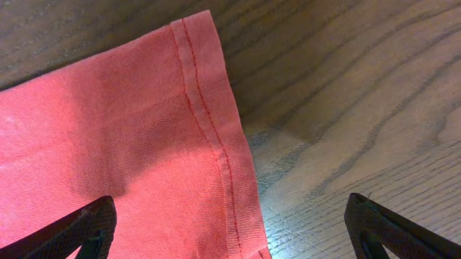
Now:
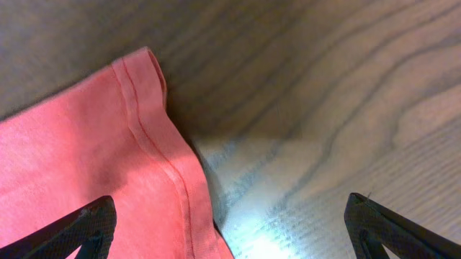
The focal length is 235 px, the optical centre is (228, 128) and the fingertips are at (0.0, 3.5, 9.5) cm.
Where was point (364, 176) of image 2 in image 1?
[404, 169]
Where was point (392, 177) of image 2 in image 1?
[432, 173]
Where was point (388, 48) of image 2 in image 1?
[449, 40]
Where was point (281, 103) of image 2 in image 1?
[333, 86]
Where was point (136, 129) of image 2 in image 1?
[193, 94]
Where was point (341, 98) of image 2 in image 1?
[393, 87]
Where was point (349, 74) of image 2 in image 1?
[405, 63]
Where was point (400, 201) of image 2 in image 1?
[436, 198]
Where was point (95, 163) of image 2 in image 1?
[142, 127]
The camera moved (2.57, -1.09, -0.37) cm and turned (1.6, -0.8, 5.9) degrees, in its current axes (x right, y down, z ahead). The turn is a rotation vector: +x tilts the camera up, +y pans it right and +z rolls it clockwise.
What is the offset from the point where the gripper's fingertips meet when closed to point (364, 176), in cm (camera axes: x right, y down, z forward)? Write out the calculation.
In image 1: (404, 169)
Lens distortion: small
Without the rotation = (404, 169) rotated by (-1.6, 0.8, -5.9) degrees = (414, 157)
Shift in x = 414 - 364 = 50 px
Pixels from centre = 414 - 228 = 186 px
Depth = (focal length * move right - pixels from centre * move ahead) / shift = (235 * 2.57 - 186 * (-0.37)) / 50 = (603.95 - (-68.82)) / 50 = 672.77 / 50 = 13.5 cm
Right of the camera = (x - centre x) * depth / focal length = (364 - 228) * 13.5 / 235 = 7.8 cm
Down from the camera = (y - centre y) * depth / focal length = (176 - 128) * 13.5 / 235 = 2.8 cm
From the fingertips = (right, down, depth) - fingertips = (7.8, 2.8, 13.5) - (0.0, 3.5, 9.5) = (7.8, -0.7, 4.0) cm
If I closed now, would that point be between the fingertips? no
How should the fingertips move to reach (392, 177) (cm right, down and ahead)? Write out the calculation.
In image 1: (432, 173)
Lens distortion: small
Without the rotation = (432, 173) rotated by (-1.6, 0.8, -5.9) degrees = (443, 159)
Shift in x = 443 - 392 = 51 px
Pixels from centre = 443 - 228 = 215 px
Depth = (focal length * move right - pixels from centre * move ahead) / shift = (235 * 2.57 - 215 * (-0.37)) / 51 = (603.95 - (-79.55)) / 51 = 683.5 / 51 = 13.4 cm
Right of the camera = (x - centre x) * depth / focal length = (392 - 228) * 13.4 / 235 = 9.4 cm
Down from the camera = (y - centre y) * depth / focal length = (177 - 128) * 13.4 / 235 = 2.8 cm
From the fingertips = (right, down, depth) - fingertips = (9.4, 2.8, 13.4) - (0.0, 3.5, 9.5) = (9.4, -0.7, 3.9) cm
If I closed now, would that point be between the fingertips? no
